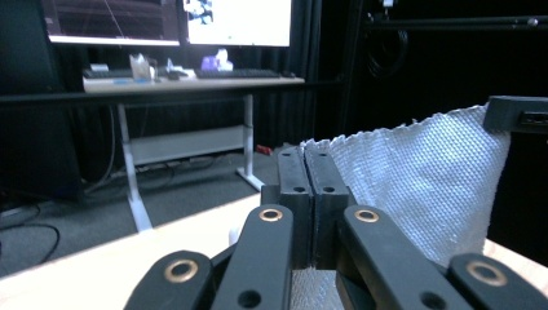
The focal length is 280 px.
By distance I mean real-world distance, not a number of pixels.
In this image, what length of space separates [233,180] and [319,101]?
2.666ft

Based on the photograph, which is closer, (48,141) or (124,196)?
(48,141)

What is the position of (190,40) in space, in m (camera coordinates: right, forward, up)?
(-0.422, 1.410, 0.579)

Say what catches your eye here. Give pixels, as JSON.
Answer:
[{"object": "desk", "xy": [194, 80]}]

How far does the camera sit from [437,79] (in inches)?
46.68

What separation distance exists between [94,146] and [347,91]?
1507 mm

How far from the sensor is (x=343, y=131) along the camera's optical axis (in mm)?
1512

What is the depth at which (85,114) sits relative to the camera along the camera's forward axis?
1621mm

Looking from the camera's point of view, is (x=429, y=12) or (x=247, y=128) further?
(x=247, y=128)

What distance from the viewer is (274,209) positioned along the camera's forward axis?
0.072 m

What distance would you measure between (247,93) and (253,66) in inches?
40.31

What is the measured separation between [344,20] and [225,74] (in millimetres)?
663

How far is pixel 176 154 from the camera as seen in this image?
5.435 feet

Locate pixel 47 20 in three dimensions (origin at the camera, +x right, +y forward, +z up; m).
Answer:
(-0.967, 1.187, 0.577)

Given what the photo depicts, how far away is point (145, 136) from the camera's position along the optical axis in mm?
1823

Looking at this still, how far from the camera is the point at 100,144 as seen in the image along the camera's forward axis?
1.698m

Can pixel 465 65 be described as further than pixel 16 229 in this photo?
No

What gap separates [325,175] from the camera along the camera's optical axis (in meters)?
0.090
